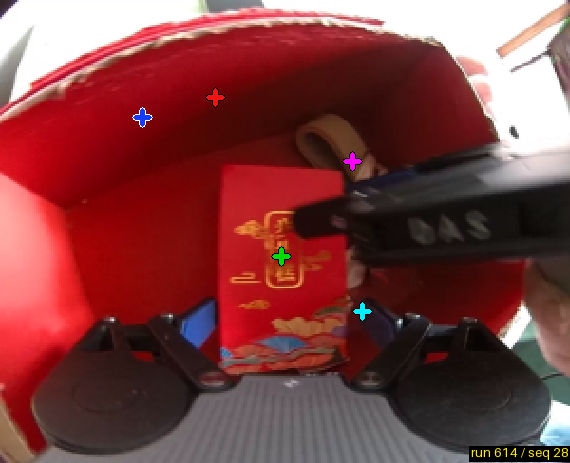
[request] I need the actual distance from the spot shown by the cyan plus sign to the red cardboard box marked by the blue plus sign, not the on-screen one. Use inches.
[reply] 5.9 in
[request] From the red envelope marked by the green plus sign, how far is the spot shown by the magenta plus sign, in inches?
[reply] 3.7 in
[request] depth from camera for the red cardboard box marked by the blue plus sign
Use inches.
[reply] 4.1 in
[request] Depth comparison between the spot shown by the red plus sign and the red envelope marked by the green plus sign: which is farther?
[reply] the red envelope marked by the green plus sign
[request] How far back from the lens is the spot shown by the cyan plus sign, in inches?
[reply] 5.2 in
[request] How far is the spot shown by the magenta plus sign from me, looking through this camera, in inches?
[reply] 7.5 in
